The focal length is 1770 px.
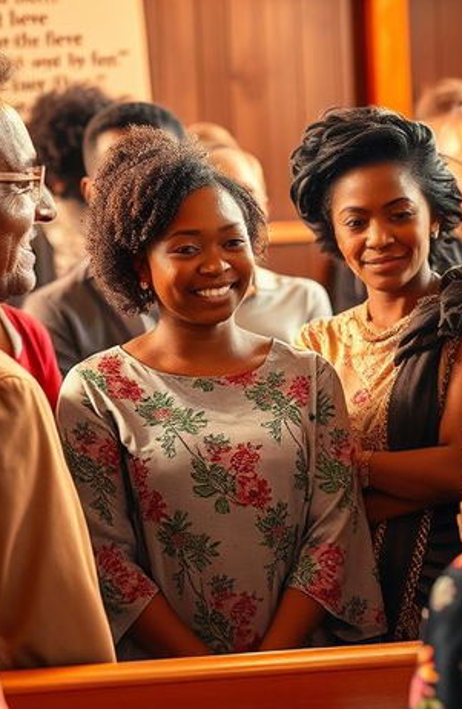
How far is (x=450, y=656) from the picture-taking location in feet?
5.00

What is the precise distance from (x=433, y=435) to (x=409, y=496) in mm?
102

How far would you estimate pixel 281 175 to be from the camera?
5977mm

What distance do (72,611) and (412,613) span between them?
27.3 inches

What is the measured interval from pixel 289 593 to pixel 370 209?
2.23ft

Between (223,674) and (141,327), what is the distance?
171 cm

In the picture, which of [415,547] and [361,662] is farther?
[415,547]

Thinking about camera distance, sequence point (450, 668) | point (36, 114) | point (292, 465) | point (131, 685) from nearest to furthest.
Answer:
point (450, 668) < point (131, 685) < point (292, 465) < point (36, 114)

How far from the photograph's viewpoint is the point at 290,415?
104 inches

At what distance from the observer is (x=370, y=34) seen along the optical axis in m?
5.96

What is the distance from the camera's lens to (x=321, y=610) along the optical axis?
2599mm

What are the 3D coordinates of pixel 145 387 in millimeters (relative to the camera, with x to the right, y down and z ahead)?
(-129, 49, 2684)

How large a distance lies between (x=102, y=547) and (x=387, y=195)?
768 millimetres

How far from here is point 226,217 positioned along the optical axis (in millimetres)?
2750

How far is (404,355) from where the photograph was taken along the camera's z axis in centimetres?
276

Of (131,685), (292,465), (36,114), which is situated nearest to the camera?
(131,685)

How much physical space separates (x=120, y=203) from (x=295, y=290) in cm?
151

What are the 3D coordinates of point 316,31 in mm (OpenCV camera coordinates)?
(292, -1102, 5983)

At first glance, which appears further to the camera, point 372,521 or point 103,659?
point 372,521

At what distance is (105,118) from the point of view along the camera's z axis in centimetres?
407

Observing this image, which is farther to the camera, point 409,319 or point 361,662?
point 409,319

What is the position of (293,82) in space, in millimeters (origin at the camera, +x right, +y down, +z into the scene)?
(213, -924, 5965)

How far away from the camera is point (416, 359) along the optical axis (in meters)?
2.72
